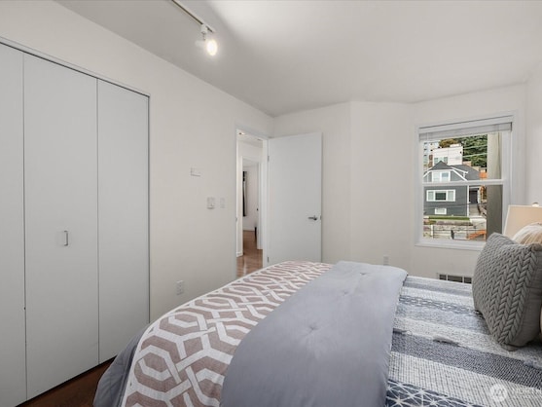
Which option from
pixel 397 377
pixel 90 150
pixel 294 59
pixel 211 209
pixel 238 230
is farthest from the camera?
pixel 238 230

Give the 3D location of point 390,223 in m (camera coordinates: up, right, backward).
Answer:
(-0.26, 1.55, -3.58)

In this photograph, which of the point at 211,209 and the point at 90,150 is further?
the point at 211,209

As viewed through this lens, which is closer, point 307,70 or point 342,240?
point 307,70

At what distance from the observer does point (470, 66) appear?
2.64 metres

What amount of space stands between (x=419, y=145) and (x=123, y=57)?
341 centimetres

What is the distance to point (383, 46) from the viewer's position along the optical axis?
229 cm

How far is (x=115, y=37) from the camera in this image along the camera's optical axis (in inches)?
82.0

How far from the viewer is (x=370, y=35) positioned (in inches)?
84.2

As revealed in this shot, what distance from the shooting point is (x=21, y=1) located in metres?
1.59

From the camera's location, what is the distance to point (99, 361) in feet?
6.56

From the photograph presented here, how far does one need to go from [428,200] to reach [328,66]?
218 centimetres

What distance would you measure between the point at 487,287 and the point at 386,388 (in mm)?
688

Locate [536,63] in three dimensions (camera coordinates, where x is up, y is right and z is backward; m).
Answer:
(1.30, 2.48, -2.60)

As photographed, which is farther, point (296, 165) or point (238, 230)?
point (238, 230)

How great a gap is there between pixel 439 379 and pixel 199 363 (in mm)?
771

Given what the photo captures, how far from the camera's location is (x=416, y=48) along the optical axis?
2.33 metres

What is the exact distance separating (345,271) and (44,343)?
1.99m

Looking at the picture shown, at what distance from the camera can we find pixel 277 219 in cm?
397

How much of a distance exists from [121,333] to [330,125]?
326cm

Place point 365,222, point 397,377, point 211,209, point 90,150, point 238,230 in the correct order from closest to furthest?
point 397,377
point 90,150
point 211,209
point 365,222
point 238,230

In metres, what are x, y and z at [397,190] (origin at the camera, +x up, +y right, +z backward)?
(0.17, 1.63, -3.57)

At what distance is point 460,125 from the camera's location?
130 inches
